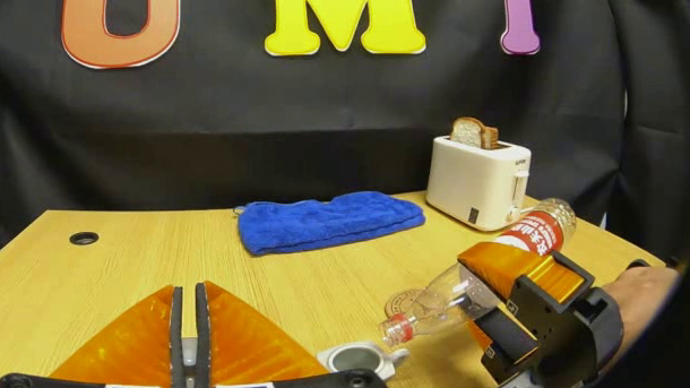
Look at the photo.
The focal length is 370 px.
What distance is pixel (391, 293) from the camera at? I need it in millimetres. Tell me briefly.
About 488 mm from the camera.
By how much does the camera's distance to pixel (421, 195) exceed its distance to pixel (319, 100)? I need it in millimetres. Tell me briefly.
By about 155 mm.
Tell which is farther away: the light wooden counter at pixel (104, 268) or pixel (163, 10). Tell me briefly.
Pixel (163, 10) is further away.
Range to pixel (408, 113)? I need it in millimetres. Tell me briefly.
753 mm or so.
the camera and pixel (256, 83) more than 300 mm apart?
yes
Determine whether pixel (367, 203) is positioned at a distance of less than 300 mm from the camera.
no
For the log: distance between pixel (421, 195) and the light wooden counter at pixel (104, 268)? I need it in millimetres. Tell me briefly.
It's about 678 mm.
